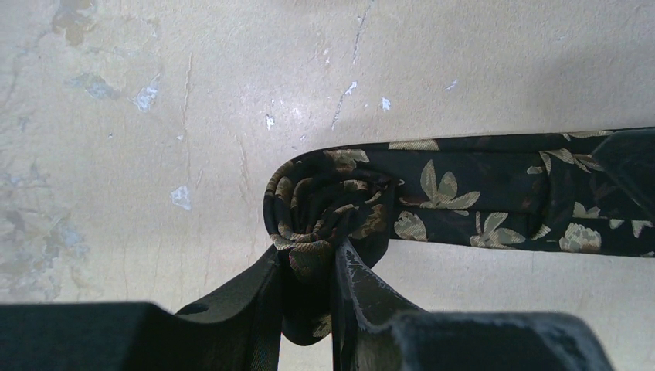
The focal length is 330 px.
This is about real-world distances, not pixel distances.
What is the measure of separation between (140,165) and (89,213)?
6.4 cm

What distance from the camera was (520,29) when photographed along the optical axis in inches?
6.61

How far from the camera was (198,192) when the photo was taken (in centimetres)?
22.6

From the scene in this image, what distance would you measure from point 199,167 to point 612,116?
24.0 centimetres

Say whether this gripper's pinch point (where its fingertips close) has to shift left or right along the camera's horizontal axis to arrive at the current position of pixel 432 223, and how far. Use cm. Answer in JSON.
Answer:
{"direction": "right", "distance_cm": 6.5}

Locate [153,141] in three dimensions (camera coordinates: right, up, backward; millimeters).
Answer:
(-122, 32, -224)

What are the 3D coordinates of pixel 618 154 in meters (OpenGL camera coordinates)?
(0.100, 0.012, -0.115)

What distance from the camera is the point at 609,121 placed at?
17.0 centimetres

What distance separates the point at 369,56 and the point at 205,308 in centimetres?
15.7

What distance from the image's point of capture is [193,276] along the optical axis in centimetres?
24.4

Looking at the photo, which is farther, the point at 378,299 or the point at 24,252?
the point at 24,252

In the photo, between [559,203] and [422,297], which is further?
[422,297]

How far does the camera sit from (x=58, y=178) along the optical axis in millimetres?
247

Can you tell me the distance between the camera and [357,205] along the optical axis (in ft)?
0.54

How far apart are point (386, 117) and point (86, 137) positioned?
0.691 feet

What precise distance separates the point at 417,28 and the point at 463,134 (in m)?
0.06

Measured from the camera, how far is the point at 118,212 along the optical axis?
24.4cm

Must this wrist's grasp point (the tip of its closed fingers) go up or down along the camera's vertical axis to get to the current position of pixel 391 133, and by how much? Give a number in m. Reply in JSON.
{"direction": "up", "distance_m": 0.057}

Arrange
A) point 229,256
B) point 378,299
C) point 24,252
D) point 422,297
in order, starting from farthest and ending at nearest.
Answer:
point 24,252
point 229,256
point 422,297
point 378,299

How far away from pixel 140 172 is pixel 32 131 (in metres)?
0.09

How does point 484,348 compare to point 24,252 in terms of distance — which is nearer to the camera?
point 484,348

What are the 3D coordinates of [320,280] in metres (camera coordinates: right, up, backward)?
(-0.004, -0.035, -0.125)

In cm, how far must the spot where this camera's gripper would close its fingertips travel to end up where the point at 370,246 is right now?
3.5

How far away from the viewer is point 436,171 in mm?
182

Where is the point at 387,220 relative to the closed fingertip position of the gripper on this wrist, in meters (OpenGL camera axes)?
(0.037, 0.008, -0.029)

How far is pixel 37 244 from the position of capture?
0.27 meters

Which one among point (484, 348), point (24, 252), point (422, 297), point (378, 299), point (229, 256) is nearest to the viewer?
point (484, 348)
